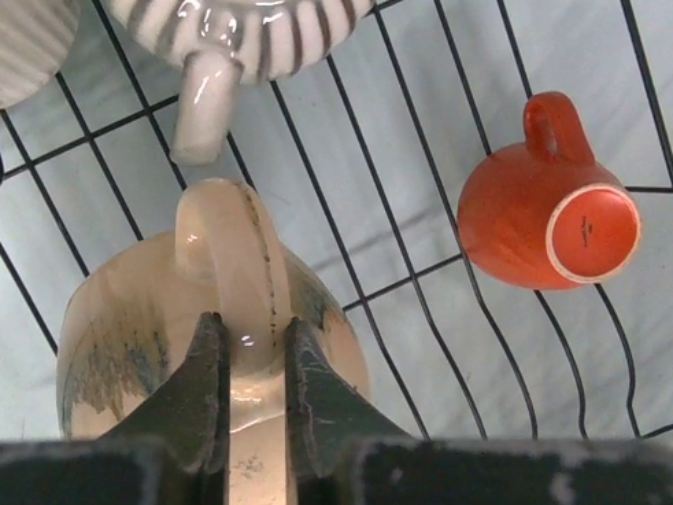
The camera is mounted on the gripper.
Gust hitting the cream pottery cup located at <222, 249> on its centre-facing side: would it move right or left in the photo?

Left.

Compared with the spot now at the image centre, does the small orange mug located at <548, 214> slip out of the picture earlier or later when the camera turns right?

Later.

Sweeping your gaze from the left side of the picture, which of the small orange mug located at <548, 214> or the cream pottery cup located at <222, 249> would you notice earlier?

The cream pottery cup.

